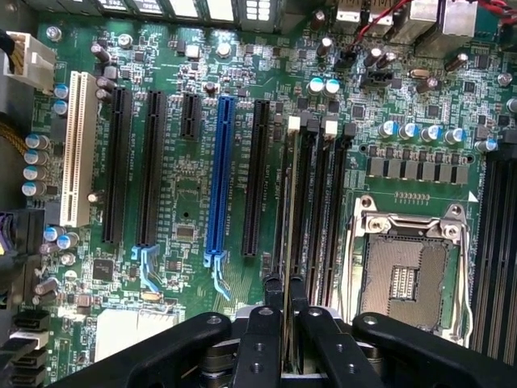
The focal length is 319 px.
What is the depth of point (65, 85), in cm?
18.5
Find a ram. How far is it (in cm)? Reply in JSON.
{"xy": [286, 194], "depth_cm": 18.9}
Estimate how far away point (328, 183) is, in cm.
18.9
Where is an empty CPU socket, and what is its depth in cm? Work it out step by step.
Pixel: (404, 283)
Edge pixels: (366, 273), (439, 285)
Apparent size = sqrt((439 - 366)^2 + (285 - 273)^2) = 74 px
Physical size ≈ 4.6 cm
Distance = focal length * physical size / apparent size = 319 * 4.6 / 74 = 19.8 cm
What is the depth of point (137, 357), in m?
0.080
